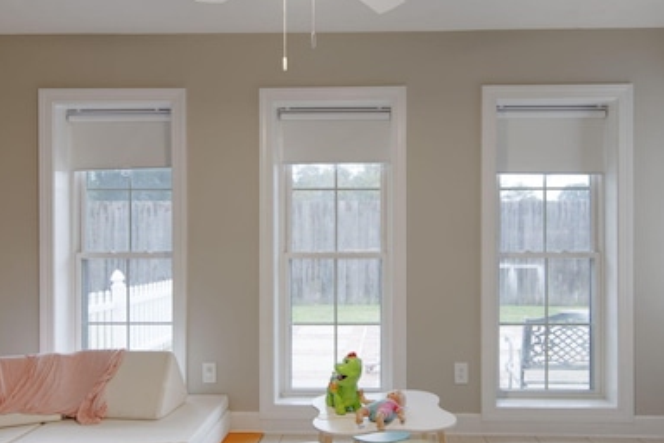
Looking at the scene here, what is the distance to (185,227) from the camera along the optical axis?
11.1 feet

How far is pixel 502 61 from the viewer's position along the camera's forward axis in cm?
322

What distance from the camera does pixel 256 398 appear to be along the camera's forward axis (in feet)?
10.9

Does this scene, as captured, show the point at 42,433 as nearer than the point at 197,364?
Yes

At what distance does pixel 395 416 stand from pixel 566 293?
1.75 m

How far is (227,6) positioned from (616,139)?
2471 mm

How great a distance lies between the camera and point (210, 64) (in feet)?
11.2

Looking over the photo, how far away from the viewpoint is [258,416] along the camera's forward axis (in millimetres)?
3306

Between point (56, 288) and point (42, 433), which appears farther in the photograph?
point (56, 288)

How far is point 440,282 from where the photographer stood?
127 inches

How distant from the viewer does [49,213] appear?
345 centimetres

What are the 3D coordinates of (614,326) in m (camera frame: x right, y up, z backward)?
(1.74, -0.65, -3.13)

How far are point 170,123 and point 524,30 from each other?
2.29 m

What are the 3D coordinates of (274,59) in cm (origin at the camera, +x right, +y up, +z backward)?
(-35, 100, -337)

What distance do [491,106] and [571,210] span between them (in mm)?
864

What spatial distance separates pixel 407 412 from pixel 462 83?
78.7 inches

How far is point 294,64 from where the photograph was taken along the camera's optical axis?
3.35 m

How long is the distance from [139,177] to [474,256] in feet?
7.33

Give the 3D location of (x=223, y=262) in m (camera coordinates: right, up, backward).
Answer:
(-0.67, -0.26, -3.36)

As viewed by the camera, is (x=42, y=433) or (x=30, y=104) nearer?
(x=42, y=433)

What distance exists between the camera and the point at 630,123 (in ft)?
10.2
